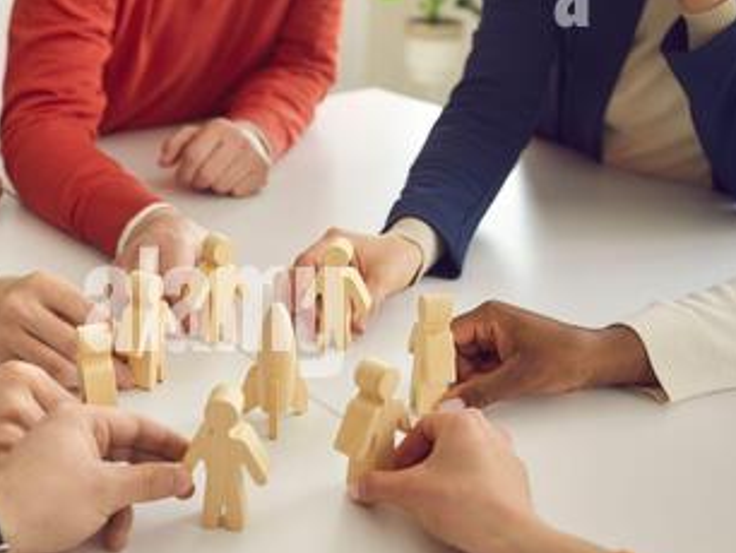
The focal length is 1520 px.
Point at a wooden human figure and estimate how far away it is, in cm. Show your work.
Position in the image: (227, 460)
Edge pixels: (227, 385), (229, 530)
Apparent size = √((229 − 227)² + (530 − 385)²) = 145 px
Physical size ≈ 8.8 cm
Distance = focal length × physical size ÷ apparent size = 1520 × 8.8 ÷ 145 = 92.2 cm
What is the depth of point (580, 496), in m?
0.979
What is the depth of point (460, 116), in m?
1.438
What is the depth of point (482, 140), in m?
1.414
